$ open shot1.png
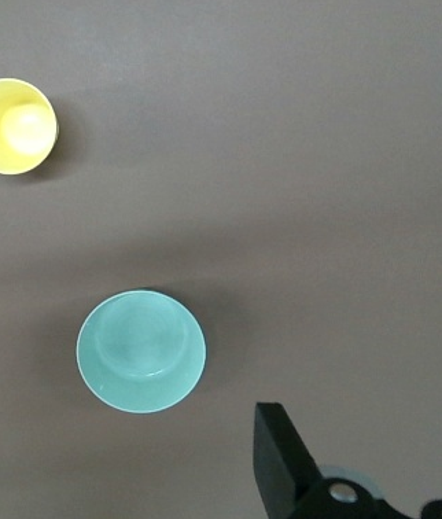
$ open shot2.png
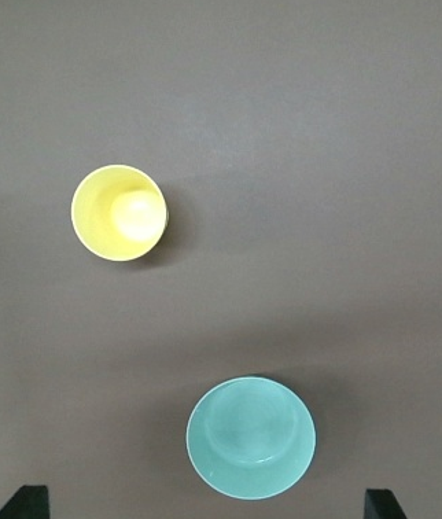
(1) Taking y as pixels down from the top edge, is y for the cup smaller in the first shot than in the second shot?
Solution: yes
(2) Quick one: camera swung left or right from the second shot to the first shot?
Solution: right
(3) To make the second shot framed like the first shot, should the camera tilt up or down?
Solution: down
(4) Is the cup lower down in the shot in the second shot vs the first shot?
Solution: yes
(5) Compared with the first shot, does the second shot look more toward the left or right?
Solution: left
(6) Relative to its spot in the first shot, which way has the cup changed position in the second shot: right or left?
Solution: right
